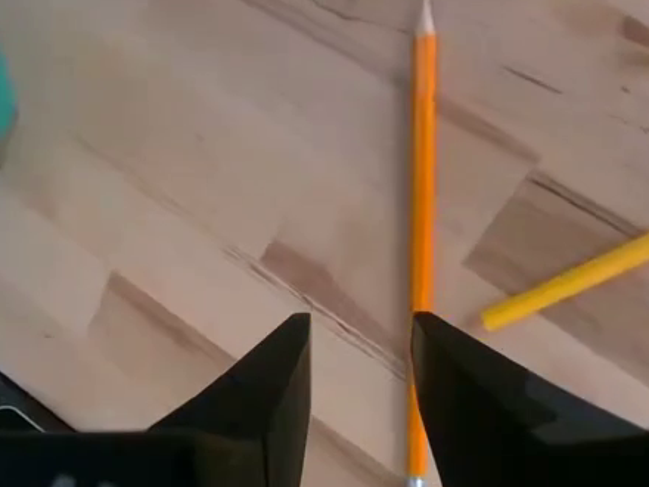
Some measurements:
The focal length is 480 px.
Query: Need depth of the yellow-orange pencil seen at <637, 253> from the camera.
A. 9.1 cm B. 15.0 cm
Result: B.
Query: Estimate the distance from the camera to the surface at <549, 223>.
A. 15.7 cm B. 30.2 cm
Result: A.
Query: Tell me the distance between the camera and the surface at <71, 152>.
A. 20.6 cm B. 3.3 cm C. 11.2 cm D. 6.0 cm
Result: A.
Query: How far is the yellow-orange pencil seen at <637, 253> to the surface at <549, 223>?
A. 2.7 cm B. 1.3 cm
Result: A.
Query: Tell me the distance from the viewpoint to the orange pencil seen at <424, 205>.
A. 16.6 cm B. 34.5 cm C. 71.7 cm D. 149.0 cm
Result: A.
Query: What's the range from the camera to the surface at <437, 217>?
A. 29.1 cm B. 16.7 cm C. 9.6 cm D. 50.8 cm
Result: B.
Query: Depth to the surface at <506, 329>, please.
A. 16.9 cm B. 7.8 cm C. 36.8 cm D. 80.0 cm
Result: A.
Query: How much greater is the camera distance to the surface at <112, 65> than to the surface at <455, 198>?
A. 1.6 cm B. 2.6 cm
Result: B.
